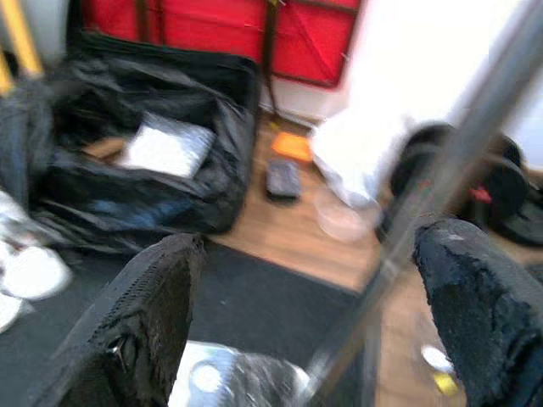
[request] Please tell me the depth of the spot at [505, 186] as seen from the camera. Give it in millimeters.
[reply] 866 mm
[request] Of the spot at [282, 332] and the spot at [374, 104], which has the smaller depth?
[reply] the spot at [282, 332]
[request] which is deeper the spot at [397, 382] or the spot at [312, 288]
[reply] the spot at [312, 288]
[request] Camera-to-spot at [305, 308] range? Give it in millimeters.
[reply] 704 mm
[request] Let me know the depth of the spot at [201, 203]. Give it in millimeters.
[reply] 618 mm
